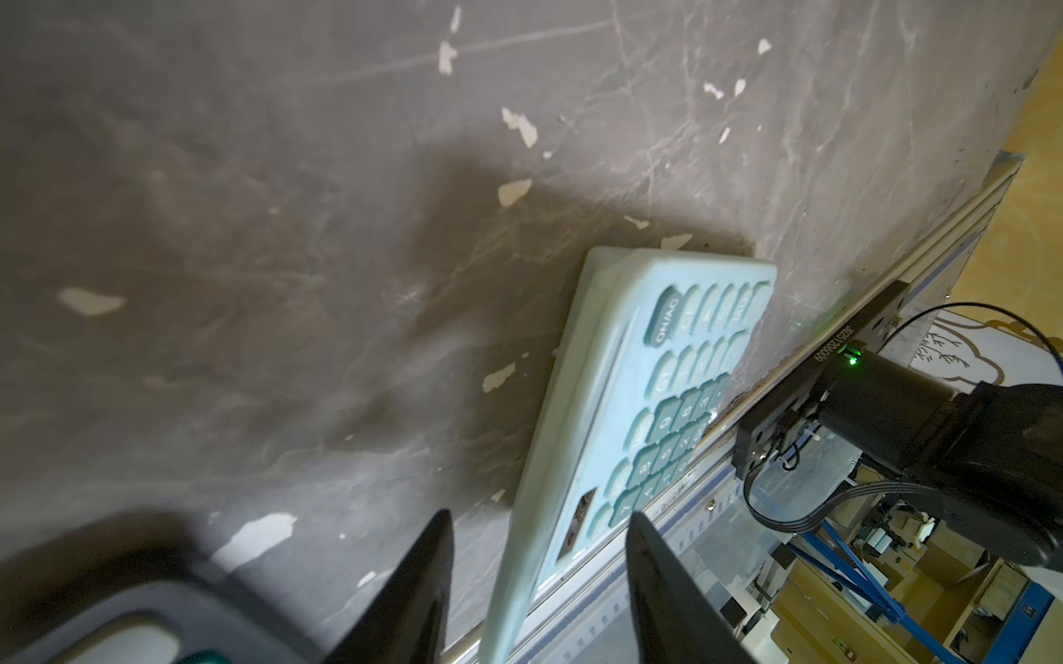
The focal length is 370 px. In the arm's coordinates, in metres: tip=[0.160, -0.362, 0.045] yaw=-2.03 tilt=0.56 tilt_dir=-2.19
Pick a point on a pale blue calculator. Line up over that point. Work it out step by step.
Pale blue calculator: at (666, 312)
Where the gripper would land: (471, 428)
Error right in the image ≈ 0.051 m
Error up in the image ≈ 0.039 m
Image right, in the arm's axes = (cos(yaw), sin(yaw)) = (cos(-2.03), sin(-2.03)) = (-0.443, -0.896)
Image up, in the arm's axes = (-sin(yaw), cos(yaw)) = (0.896, -0.443)
Move = error right × image right + error up × image up = 0.051 × (-0.443, -0.896) + 0.039 × (0.896, -0.443) = (0.012, -0.063) m
Target = tip + move = (0.160, -0.362) + (0.012, -0.063) = (0.172, -0.425) m
Length of the move = √(0.012² + (-0.063)²) = 0.064 m
Lined up before the move (within 0.02 m)? 0.064 ≥ 0.02, so no
